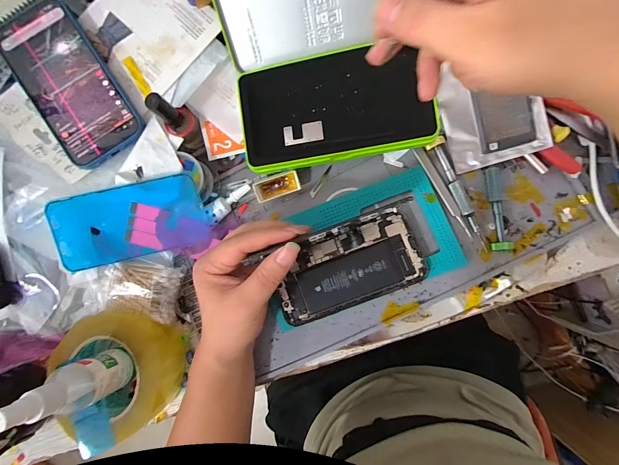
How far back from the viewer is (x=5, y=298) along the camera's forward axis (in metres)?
0.329

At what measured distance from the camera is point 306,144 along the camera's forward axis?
0.982ft

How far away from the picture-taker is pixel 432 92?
8.04 inches

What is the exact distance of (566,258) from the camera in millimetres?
288

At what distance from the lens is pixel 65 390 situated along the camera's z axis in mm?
230

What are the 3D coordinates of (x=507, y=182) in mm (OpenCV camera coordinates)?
(199, -50, 295)

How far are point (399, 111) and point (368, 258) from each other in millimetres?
145

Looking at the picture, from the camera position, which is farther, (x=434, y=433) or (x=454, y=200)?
(x=434, y=433)

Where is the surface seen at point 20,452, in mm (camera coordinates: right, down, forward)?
(-329, 250, 335)

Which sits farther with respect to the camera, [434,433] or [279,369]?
[434,433]

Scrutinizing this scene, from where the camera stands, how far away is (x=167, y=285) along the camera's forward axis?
1.008ft

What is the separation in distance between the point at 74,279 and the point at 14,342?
109 mm

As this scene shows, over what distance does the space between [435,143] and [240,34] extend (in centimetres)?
22.2

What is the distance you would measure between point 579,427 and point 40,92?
1.142 m

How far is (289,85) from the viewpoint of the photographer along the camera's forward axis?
30.0cm

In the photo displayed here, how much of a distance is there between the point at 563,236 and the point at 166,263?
0.400 m

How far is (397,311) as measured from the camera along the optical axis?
11.68 inches

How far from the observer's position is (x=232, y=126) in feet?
1.046

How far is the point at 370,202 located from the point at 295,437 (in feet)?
1.413

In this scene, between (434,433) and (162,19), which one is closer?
(162,19)

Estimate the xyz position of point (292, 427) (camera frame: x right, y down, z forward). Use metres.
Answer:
(-0.029, 0.334, 0.505)
